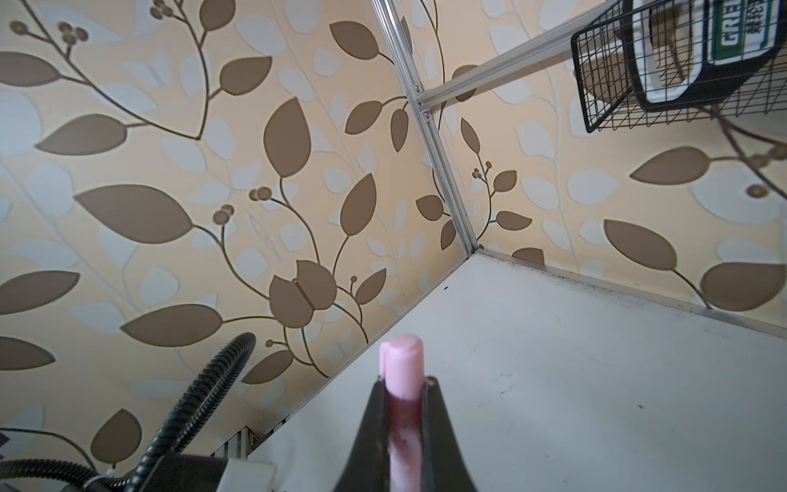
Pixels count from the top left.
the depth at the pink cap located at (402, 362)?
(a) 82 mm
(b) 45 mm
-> a
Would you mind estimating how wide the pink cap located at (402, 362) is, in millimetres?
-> 14 mm
